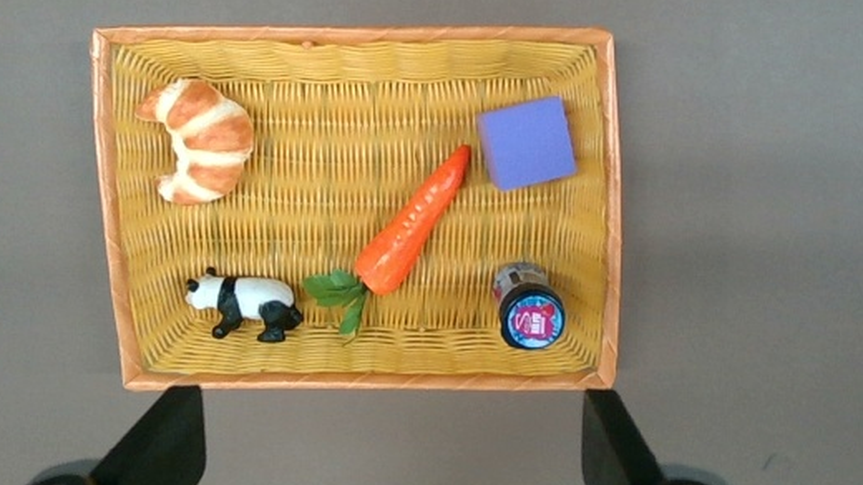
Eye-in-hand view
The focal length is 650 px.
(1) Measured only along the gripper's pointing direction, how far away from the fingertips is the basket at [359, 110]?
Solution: 0.388 m
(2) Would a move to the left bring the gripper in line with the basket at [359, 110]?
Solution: yes
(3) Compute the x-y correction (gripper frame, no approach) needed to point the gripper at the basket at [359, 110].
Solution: 0.053 m left, 0.090 m up
